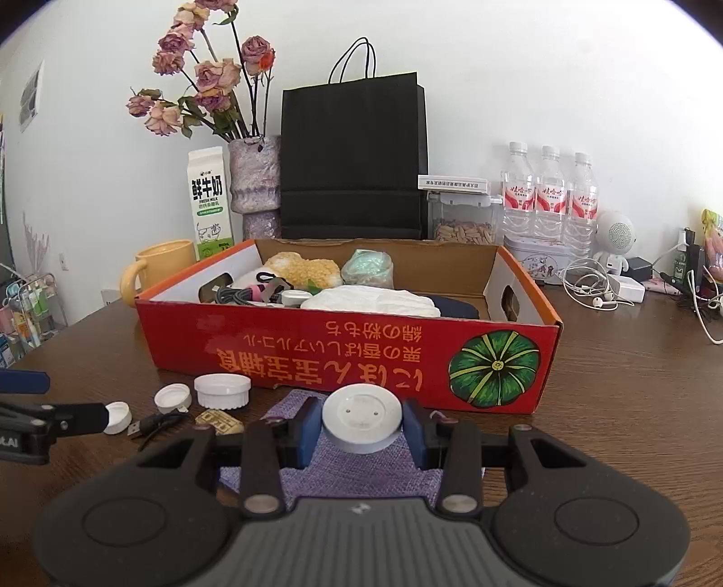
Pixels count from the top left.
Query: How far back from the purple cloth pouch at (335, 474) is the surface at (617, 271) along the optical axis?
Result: 12.3 inches farther.
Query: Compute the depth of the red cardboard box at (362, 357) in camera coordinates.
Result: Approximately 8.4 inches.
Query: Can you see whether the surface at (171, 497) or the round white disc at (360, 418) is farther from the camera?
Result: That's the round white disc at (360, 418).
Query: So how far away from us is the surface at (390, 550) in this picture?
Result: Maybe 1.8 inches.
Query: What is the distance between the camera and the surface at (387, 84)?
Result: Its depth is about 17.0 inches.
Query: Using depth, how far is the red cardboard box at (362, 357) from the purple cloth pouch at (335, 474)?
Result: The distance is about 3.0 inches.
